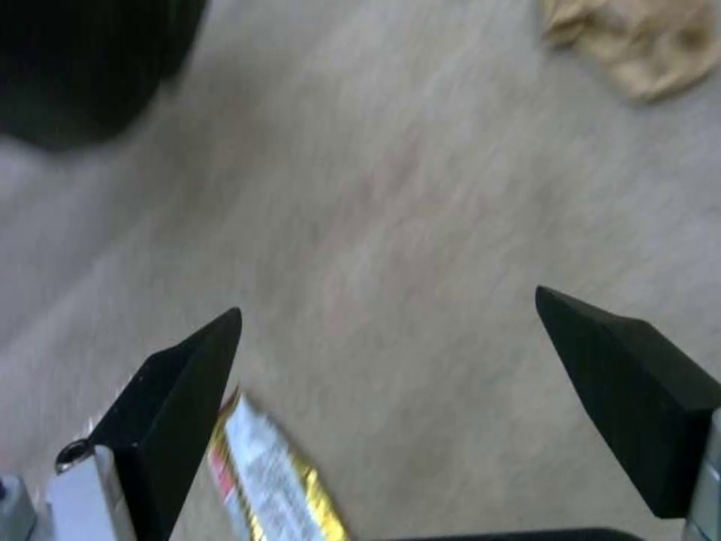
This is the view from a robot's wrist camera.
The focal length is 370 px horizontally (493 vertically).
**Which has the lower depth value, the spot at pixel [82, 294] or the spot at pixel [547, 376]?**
the spot at pixel [547, 376]

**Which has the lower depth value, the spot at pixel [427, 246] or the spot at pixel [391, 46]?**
the spot at pixel [427, 246]

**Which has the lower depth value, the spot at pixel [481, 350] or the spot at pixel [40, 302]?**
the spot at pixel [481, 350]

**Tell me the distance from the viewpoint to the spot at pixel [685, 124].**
approximately 31.8 centimetres

